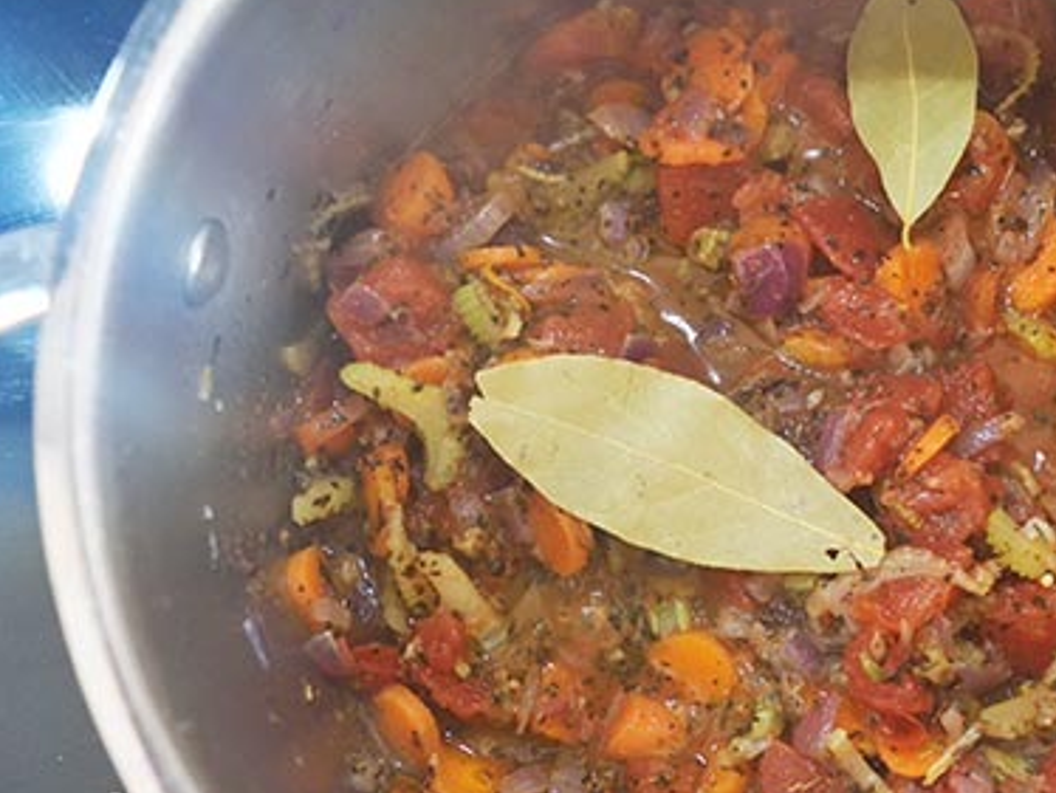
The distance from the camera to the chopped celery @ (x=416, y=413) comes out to 407 mm.
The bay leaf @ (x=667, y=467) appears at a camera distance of 399 mm.
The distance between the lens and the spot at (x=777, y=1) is 423 mm.
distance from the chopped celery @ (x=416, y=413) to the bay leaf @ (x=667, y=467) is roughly 42 mm
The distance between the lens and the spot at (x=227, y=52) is 358 mm.
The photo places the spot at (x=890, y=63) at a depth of 414 mm.
